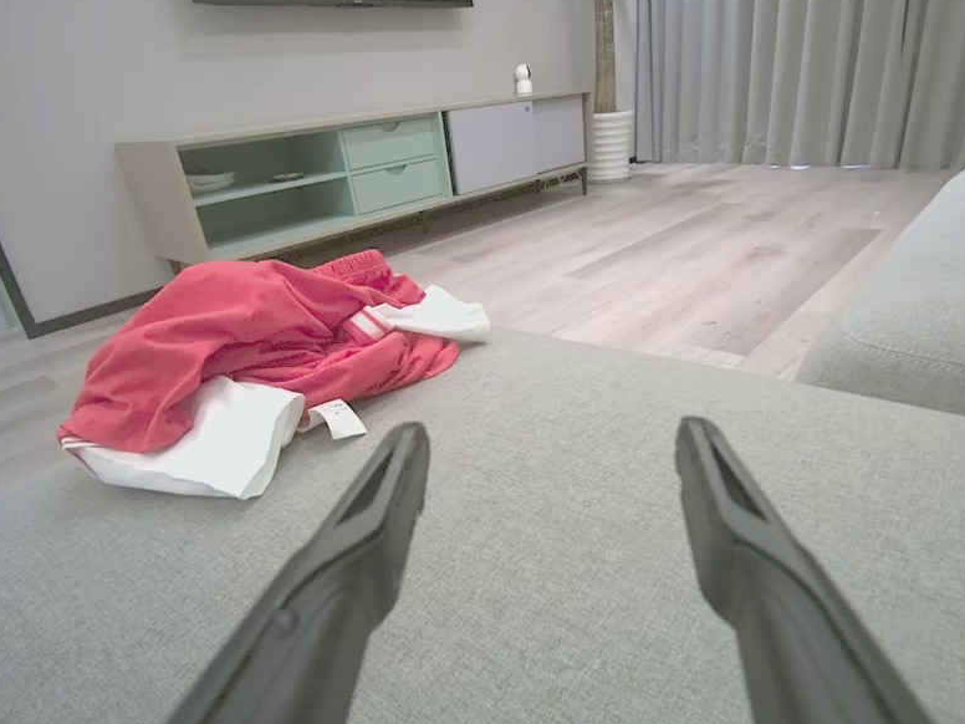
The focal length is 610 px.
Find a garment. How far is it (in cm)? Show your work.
Pixel: (243, 346)
Endpoints: (83, 381), (423, 295)
Size in the image = sqrt((423 - 83)^2 + (381 - 295)^2) = 351 px
Actual size ≈ 24.6 cm
Distance from the camera = focal length * actual size / size in the image = 610 * 24.6 / 351 = 42.8 cm
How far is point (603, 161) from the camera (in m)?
3.454
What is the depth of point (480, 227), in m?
2.730
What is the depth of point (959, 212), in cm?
86.0
